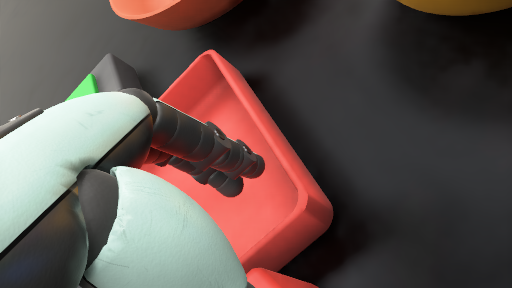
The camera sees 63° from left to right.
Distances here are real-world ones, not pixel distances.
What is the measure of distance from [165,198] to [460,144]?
0.14 metres

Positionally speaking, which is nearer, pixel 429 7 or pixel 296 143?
pixel 429 7

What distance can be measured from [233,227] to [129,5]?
209 mm

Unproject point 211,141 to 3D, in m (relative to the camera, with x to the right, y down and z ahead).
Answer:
(-0.015, -0.001, 0.146)

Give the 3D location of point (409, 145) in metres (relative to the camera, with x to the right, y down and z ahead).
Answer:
(0.070, 0.001, 0.193)

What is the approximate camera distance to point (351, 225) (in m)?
0.20

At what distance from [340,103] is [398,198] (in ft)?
0.21

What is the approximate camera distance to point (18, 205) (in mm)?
62

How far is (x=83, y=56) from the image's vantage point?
1.519 feet

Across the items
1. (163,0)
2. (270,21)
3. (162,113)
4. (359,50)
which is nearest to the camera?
(162,113)

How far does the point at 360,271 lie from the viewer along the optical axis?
7.23 inches

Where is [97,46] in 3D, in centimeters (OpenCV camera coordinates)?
(-16.9, -10.4, 45.1)

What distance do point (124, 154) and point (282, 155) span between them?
0.373ft

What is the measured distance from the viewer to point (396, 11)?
0.23 meters

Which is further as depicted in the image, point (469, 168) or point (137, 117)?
point (469, 168)

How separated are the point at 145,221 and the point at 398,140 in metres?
0.15

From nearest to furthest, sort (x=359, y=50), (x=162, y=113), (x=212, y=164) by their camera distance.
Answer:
(x=162, y=113) < (x=212, y=164) < (x=359, y=50)

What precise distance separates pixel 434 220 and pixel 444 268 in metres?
0.02

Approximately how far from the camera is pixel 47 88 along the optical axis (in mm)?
489

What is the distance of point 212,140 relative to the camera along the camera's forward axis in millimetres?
146

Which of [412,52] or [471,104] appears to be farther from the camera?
[412,52]

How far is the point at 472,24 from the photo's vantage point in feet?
0.65

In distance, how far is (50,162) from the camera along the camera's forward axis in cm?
7.1
